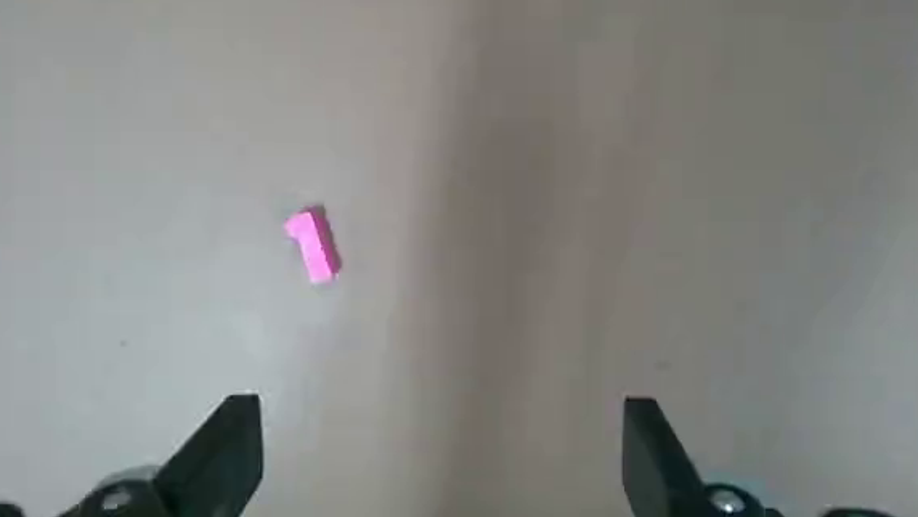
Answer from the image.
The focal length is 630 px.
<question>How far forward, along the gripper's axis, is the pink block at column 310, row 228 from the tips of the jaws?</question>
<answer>Approximately 17.7 cm.</answer>
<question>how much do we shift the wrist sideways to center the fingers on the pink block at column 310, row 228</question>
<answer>Estimate: 8.4 cm to the left.</answer>
